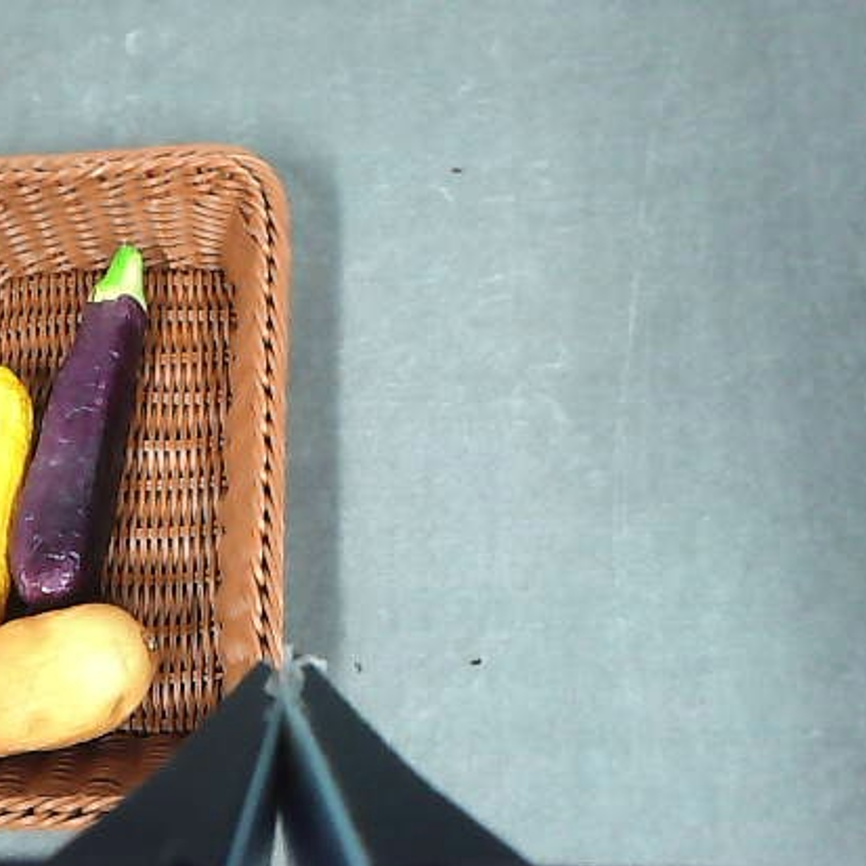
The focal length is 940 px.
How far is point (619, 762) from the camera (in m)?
0.418
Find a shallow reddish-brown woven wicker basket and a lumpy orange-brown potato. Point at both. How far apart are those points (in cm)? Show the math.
Shallow reddish-brown woven wicker basket: pixel (261, 401), depth ≈ 40.3 cm
Lumpy orange-brown potato: pixel (42, 676), depth ≈ 37.3 cm
Gap across the image ≈ 14.0 cm
Depth gap = 40.3 − 37.3 = 3.0 cm
Total distance = √(gap across the image² + depth gap²) = √(14.0² + 3.0²) = 14.3 cm
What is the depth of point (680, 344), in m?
0.454
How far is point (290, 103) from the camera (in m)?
0.501
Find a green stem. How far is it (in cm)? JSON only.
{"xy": [122, 275], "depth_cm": 43.3}
